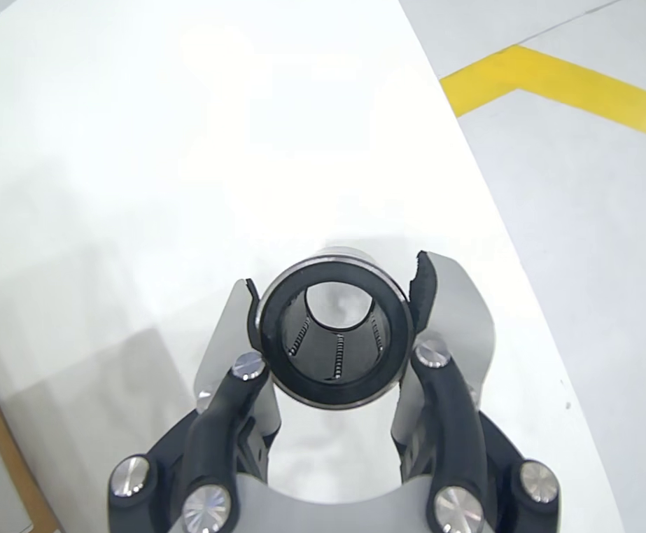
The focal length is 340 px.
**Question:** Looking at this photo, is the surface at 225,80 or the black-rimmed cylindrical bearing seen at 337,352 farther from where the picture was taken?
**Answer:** the surface at 225,80

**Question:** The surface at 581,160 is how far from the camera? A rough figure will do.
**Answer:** about 0.72 m

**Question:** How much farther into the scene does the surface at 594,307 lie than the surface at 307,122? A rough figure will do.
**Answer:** about 0.52 m

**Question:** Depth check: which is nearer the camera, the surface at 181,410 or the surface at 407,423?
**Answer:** the surface at 407,423

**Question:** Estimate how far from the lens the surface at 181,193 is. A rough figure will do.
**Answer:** about 0.21 m

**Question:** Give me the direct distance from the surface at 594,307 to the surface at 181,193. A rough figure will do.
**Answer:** about 0.89 m

